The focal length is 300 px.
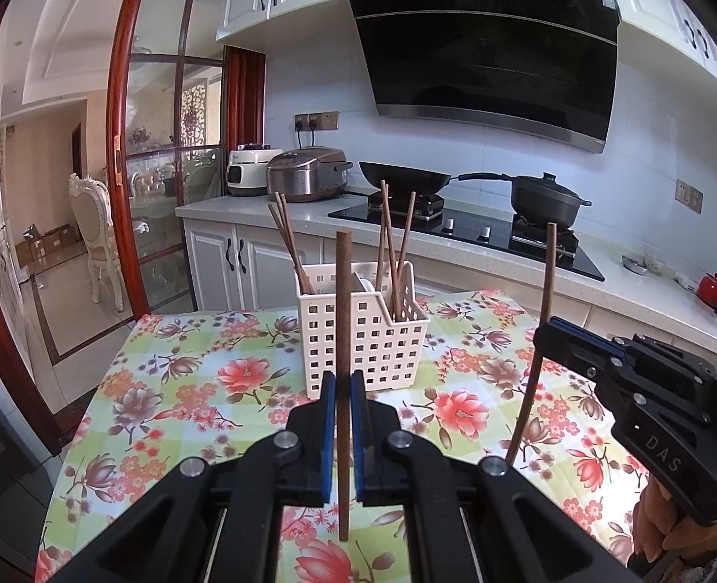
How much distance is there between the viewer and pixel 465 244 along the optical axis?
71.3 cm

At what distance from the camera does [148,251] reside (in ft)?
3.922

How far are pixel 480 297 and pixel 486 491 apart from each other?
2.124ft

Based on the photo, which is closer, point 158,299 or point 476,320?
point 476,320

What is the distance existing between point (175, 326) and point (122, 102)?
3.666 feet

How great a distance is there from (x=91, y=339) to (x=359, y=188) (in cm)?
199.4

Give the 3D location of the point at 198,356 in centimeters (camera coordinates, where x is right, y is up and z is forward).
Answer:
(-24.6, -9.9, 41.4)

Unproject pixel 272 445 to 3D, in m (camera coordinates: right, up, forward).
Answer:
(-0.023, -0.042, 0.073)

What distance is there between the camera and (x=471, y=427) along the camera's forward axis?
327 mm

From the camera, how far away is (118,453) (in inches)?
9.14

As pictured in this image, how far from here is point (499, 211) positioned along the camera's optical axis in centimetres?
110.6

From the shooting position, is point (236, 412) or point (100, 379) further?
point (100, 379)

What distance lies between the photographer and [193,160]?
1307 millimetres

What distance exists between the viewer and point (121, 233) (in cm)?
101.2

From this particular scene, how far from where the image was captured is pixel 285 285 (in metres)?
1.008

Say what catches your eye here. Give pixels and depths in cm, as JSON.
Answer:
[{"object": "brown wooden chopstick", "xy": [343, 327], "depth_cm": 12.6}, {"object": "wok", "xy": [404, 177], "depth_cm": 86.1}, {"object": "white counter", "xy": [486, 260], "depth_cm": 64.4}, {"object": "white perforated utensil basket", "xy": [369, 342], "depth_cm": 33.6}, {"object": "black pot", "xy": [547, 199], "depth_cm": 70.1}, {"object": "rice cooker", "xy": [308, 172], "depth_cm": 106.8}]

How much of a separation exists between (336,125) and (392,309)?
4.049 ft

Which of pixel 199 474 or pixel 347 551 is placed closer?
pixel 199 474
